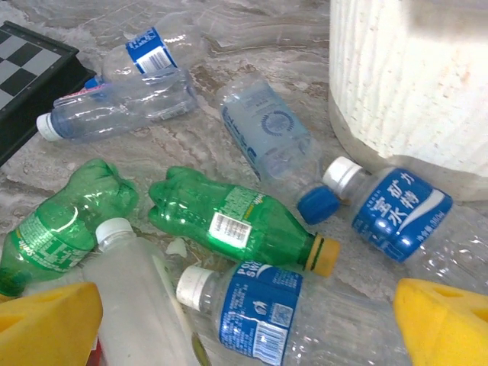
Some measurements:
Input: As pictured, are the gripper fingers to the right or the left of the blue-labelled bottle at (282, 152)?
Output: left
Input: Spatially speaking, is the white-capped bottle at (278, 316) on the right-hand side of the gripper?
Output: yes
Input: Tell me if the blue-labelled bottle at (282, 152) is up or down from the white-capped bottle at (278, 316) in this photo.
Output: up
